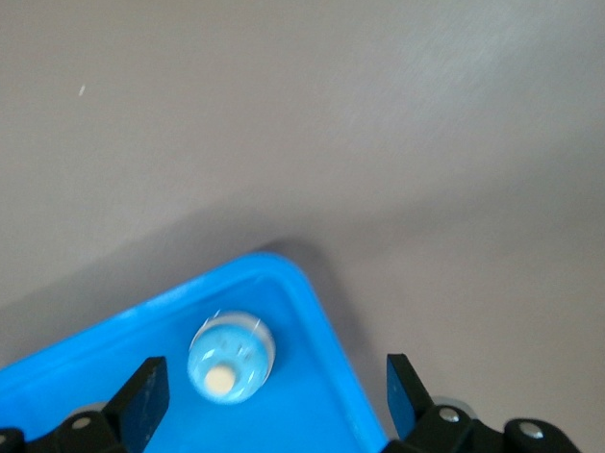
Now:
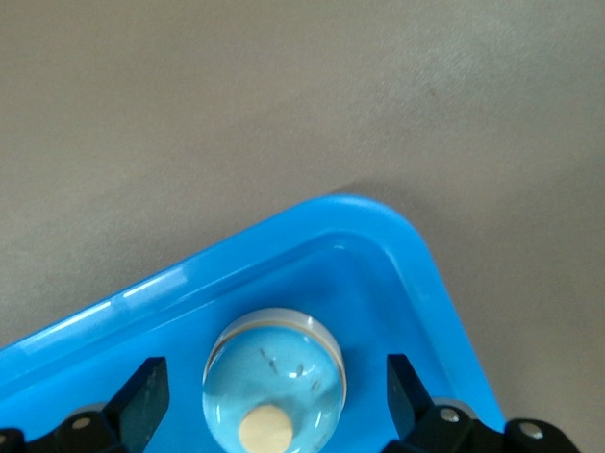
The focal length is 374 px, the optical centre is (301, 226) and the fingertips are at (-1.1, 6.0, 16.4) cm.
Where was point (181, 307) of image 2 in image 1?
[178, 310]
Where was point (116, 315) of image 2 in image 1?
[138, 315]
